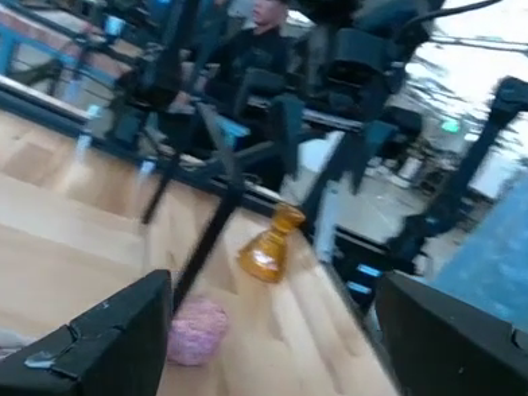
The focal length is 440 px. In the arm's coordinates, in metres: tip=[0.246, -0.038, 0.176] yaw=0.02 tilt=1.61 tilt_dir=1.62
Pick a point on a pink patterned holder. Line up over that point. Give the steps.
Pink patterned holder: at (200, 323)
Spot straight below the gripper: below the picture
Offset right in the picture ≈ 0.022 m
Offset up in the picture ≈ 0.208 m
Picture right, in the arm's axes = (cos(yaw), sin(yaw)) = (cos(0.02), sin(0.02)) = (1.000, 0.020)
Picture up, in the arm's axes = (-sin(yaw), cos(yaw)) = (-0.020, 1.000)
Move = offset right × picture right + offset up × picture up = 0.022 × (1.000, 0.020) + 0.208 × (-0.020, 1.000) = (0.018, 0.208) m
New position = tip + move = (0.246, -0.038) + (0.018, 0.208) = (0.264, 0.170) m
Distance to move = √(0.018² + 0.208²) = 0.209 m
Lined up already (within 0.02 m)? 0.209 ≥ 0.02, so no
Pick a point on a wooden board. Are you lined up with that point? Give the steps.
Wooden board: at (292, 381)
Spot straight below the gripper: below the picture
Offset right in the picture ≈ 0.129 m
Offset up in the picture ≈ 0.240 m
Picture right, in the arm's axes = (cos(yaw), sin(yaw)) = (cos(0.02), sin(0.02)) = (1.000, 0.020)
Picture up, in the arm's axes = (-sin(yaw), cos(yaw)) = (-0.020, 1.000)
Move = offset right × picture right + offset up × picture up = 0.129 × (1.000, 0.020) + 0.240 × (-0.020, 1.000) = (0.124, 0.243) m
New position = tip + move = (0.246, -0.038) + (0.124, 0.243) = (0.370, 0.205) m
Distance to move = √(0.124² + 0.243²) = 0.273 m
Lined up (within 0.02 m)? 0.273 ≥ 0.02, so no
